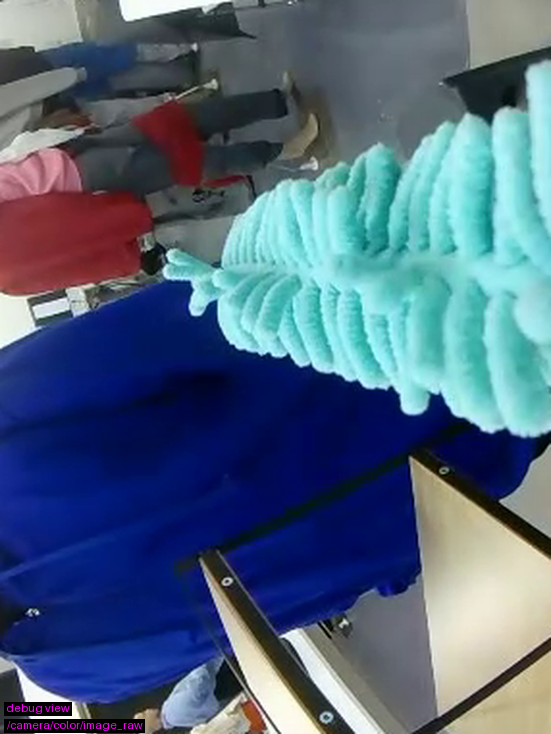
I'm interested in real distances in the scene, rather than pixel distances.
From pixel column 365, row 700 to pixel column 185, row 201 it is 2.18 meters.
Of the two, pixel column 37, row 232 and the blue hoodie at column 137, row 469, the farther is pixel column 37, row 232.
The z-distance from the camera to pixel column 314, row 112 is 2.45 meters.
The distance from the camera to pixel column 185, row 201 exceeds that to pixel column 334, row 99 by 0.74 meters.
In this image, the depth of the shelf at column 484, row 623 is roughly 0.52 meters.
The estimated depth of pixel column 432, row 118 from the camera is 1.29 meters.
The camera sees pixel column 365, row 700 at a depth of 1.78 meters.
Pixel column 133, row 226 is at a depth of 2.17 meters.
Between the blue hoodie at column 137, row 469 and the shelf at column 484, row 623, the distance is 0.33 meters.
